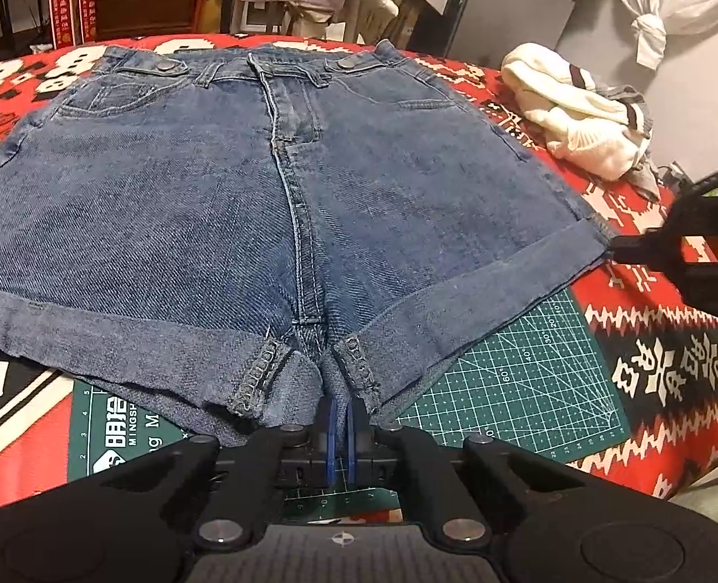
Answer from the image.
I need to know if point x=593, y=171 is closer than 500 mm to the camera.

Yep

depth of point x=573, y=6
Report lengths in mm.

1346

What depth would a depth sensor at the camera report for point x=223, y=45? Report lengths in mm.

403

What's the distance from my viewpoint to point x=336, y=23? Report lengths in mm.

1490

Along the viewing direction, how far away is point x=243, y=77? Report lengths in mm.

313

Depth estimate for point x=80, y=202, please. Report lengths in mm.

203

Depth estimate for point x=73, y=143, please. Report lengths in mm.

233

